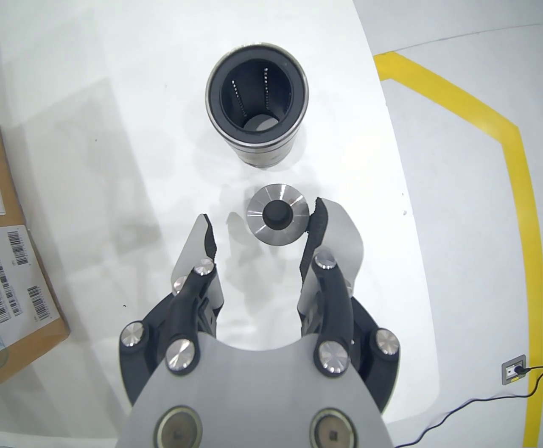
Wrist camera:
The surface at [280, 337] lies at roughly 18.1 cm from the camera.
The surface at [406, 371] has a depth from the camera of 17.7 cm.
Between the surface at [421, 207] and the surface at [378, 120], the more distant from the lens is the surface at [421, 207].
When the surface at [463, 72] and the surface at [417, 286] are compared by distance to the camera, the closer is the surface at [417, 286].
The distance separating the surface at [378, 120] and the surface at [406, 371] is roughly 22.9 cm.
